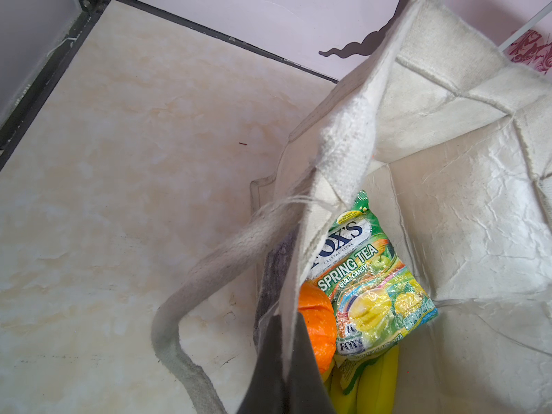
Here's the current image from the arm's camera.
Q1. How far are the spot at (435, 231) and the cream canvas tote @ (451, 215) from each other? Use mm. Just the number.
A1. 25

Q2. does the spot at (221, 51) exceed 1000 mm in distance from the camera
A2. Nope

Q3. Which is closer to where the photo was taken from, the spot at (332, 50) or the spot at (482, 379)?
A3. spot at (482, 379)

